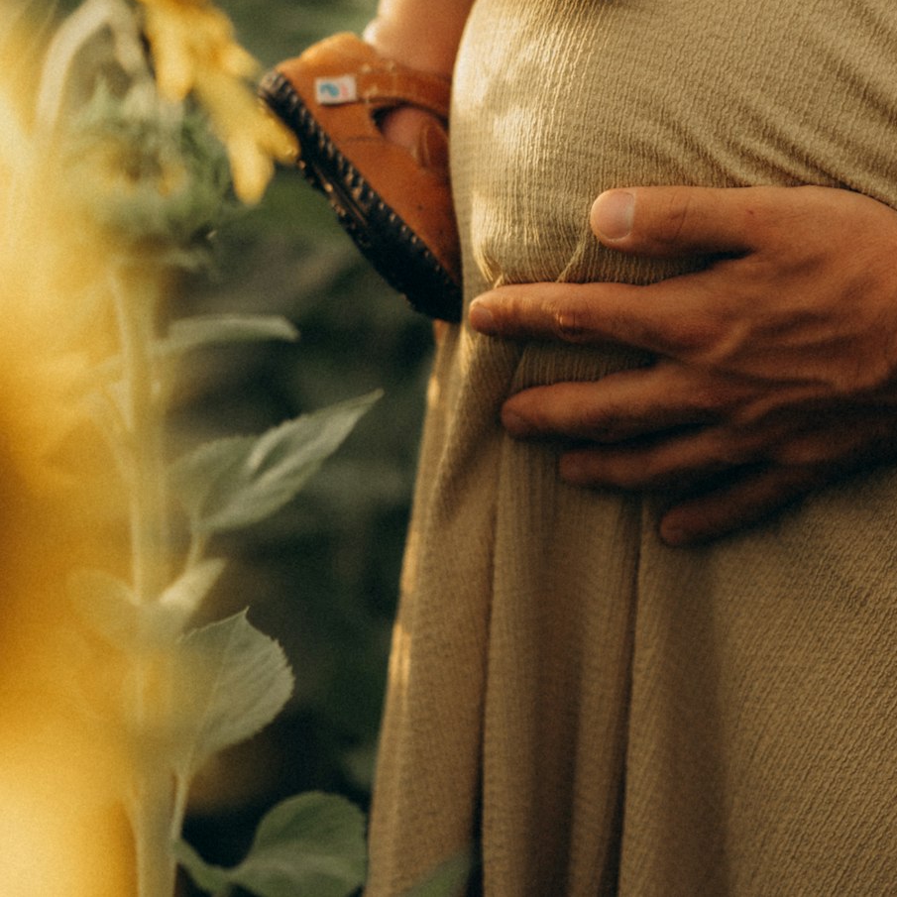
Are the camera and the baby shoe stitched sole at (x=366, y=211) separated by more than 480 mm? yes
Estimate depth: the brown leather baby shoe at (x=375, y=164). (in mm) 820 mm
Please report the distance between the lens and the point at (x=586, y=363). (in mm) 764 mm
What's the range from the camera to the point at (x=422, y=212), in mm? 814 mm
